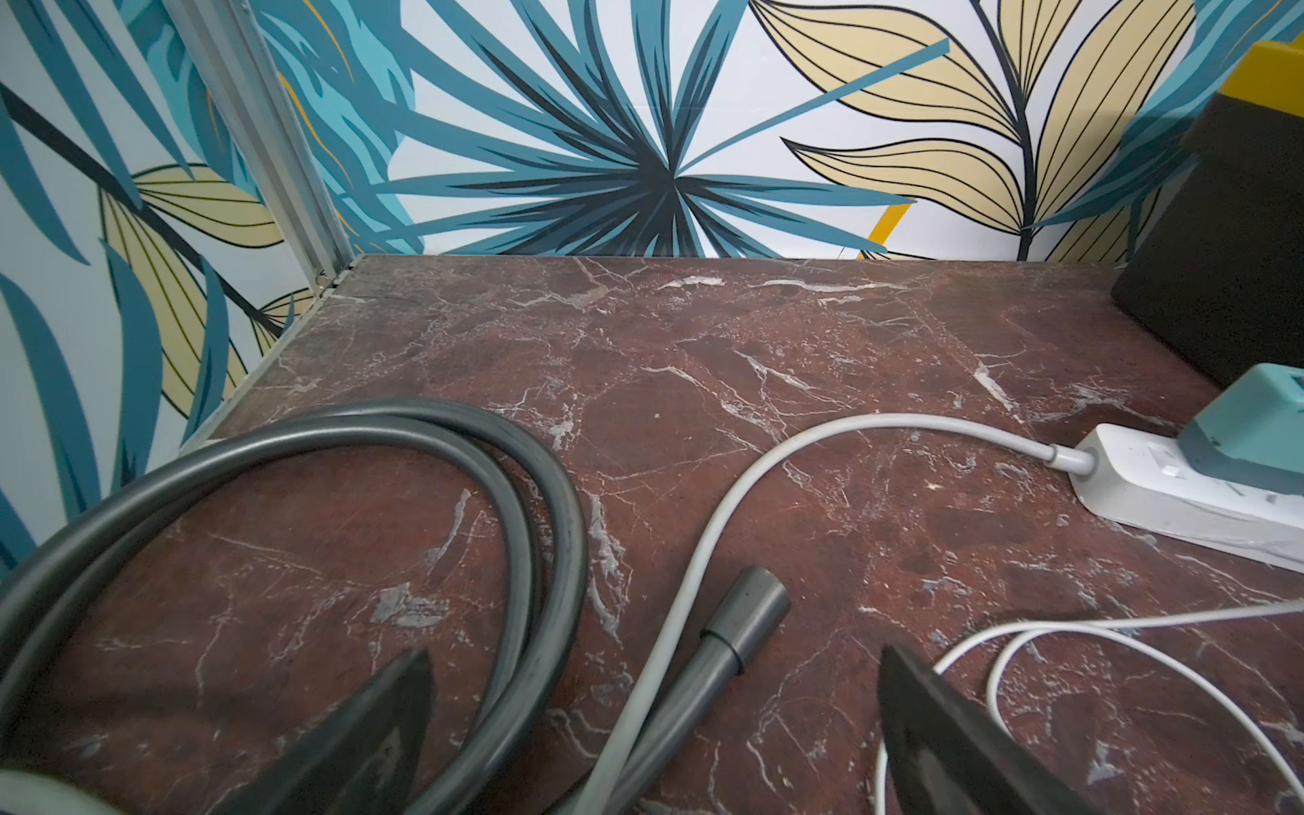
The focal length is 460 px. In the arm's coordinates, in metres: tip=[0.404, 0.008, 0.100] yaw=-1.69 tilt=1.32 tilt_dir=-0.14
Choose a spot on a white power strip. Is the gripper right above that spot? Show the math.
White power strip: pixel (1143, 487)
Spot straight below the gripper: (640, 754)
Error right in the picture ≈ 0.230 m
Error up in the picture ≈ 0.094 m
Picture right, in the arm's axes = (cos(yaw), sin(yaw)) = (cos(-1.69), sin(-1.69)) = (-0.119, -0.993)
Picture up, in the arm's axes = (-sin(yaw), cos(yaw)) = (0.993, -0.119)
Move = error right · picture right + error up · picture up = 0.230 · (-0.119, -0.993) + 0.094 · (0.993, -0.119) = (0.066, -0.240) m
Goal = tip + move = (0.404, 0.008) + (0.066, -0.240) = (0.470, -0.232) m
Distance to move = √(0.066² + (-0.240)²) = 0.249 m
Lined up (within 0.02 m)? 0.249 ≥ 0.02, so no
